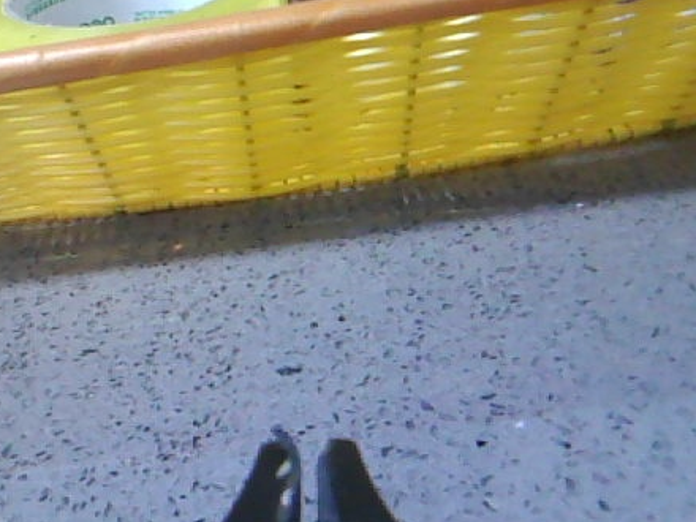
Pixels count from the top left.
Tell me the depth offset from the point at (x=442, y=510) to the point at (x=105, y=230). Answer in cm. Just the number. Answer: 9
How far is the yellow basket at (x=309, y=103) from where the picture was taken (cm)? Just the number. Answer: 21
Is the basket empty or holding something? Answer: The basket is holding something.
Which has the larger distance to the camera, the point at (x=141, y=478) or the point at (x=302, y=475)? Answer: point at (x=141, y=478)
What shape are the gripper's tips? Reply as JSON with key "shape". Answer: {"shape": "tapered"}
Which is at less depth: the stone table at (x=263, y=334) or the point at (x=502, y=147)? Answer: stone table at (x=263, y=334)
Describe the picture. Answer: A yellow woven basket with a brown rim sits on a speckled grey surface, with the dark tips of a gripper at the bottom edge.
